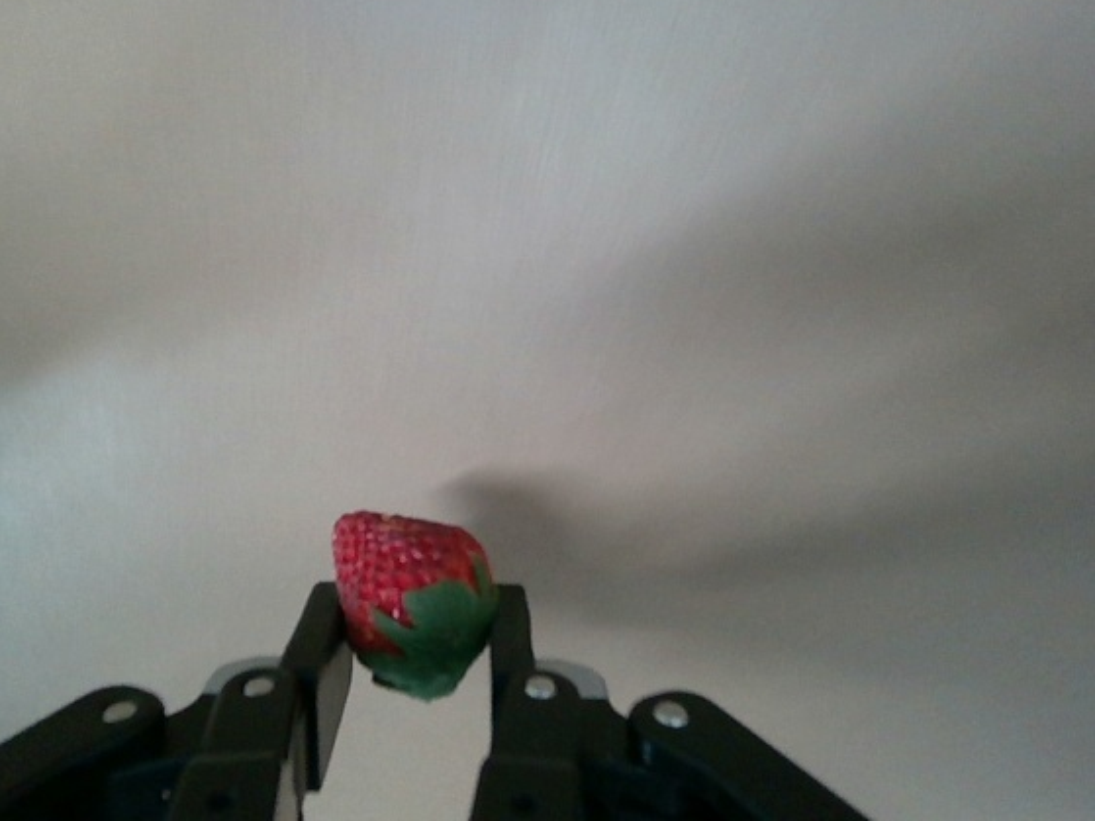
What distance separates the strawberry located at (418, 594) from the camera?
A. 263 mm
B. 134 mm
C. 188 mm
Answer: B. 134 mm
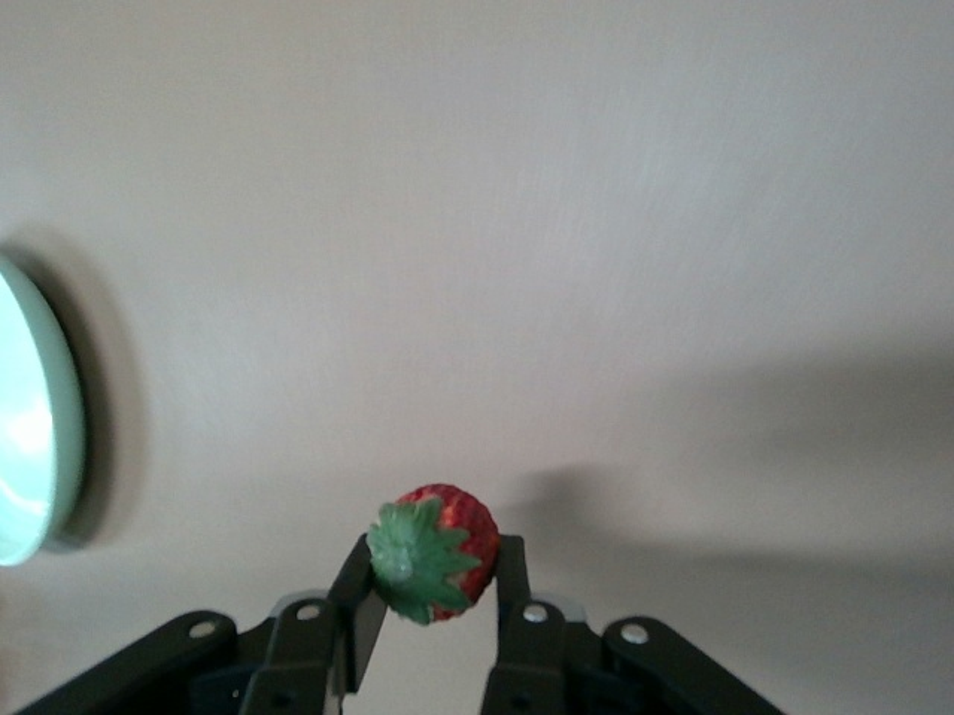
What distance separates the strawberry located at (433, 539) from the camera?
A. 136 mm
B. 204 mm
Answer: A. 136 mm
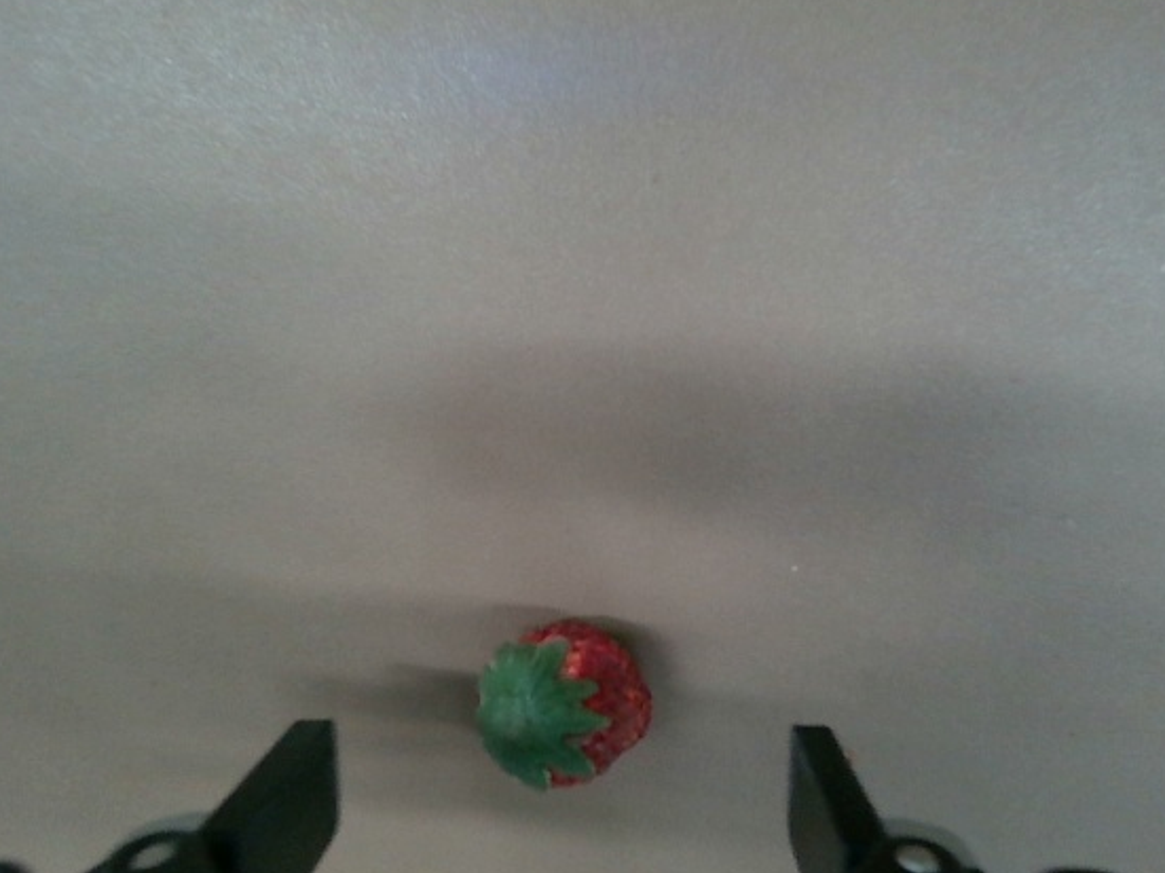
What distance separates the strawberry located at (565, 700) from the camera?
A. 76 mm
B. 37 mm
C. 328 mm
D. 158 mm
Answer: D. 158 mm
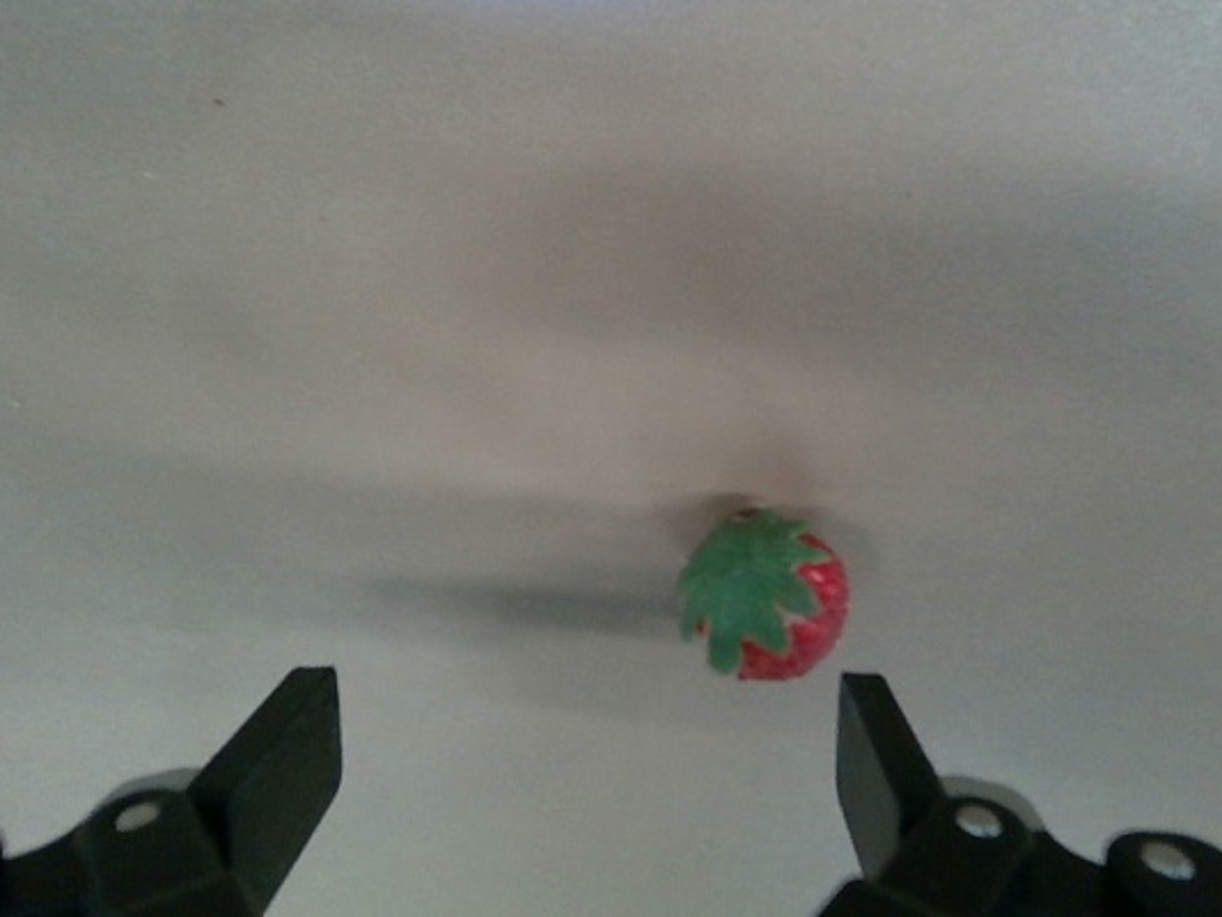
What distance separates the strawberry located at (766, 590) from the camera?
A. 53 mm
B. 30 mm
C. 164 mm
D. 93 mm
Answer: C. 164 mm
